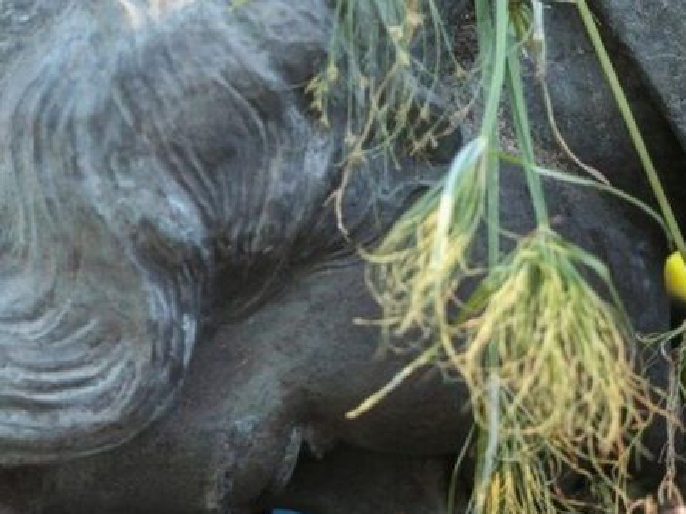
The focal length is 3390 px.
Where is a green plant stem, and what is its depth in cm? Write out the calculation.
Position in the image: (527, 141)
Edges: (510, 54), (542, 226)
Size in pixels = √((542 − 510)² + (226 − 54)²) = 175 px
Physical size ≈ 8.6 cm
Distance from the camera = focal length × physical size ÷ size in pixels = 3390 × 8.6 ÷ 175 = 166.6 cm
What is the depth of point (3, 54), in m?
1.75
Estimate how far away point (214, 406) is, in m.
1.78
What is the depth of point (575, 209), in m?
1.80
